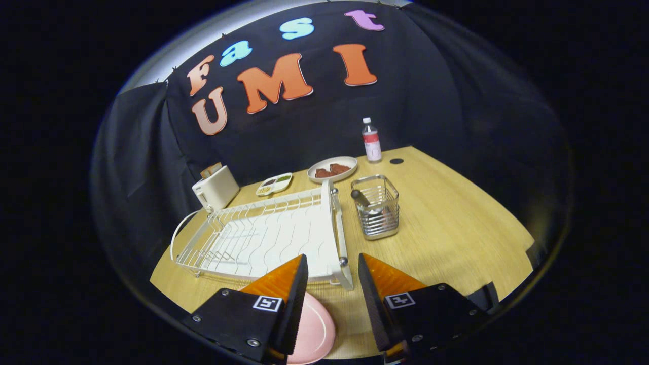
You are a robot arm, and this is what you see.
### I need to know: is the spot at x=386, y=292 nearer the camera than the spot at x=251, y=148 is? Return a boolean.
true

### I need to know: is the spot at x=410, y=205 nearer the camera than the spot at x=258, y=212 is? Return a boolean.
true

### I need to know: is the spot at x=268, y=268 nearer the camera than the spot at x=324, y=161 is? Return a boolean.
true

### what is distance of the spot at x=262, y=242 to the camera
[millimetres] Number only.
348

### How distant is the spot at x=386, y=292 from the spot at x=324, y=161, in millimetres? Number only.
649

